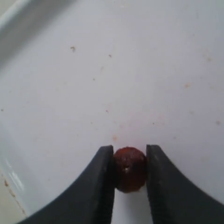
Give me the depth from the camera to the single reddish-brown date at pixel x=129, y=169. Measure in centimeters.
10.3 cm
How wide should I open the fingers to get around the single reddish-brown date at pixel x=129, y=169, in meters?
0.014 m
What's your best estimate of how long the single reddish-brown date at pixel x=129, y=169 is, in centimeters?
2.0 cm
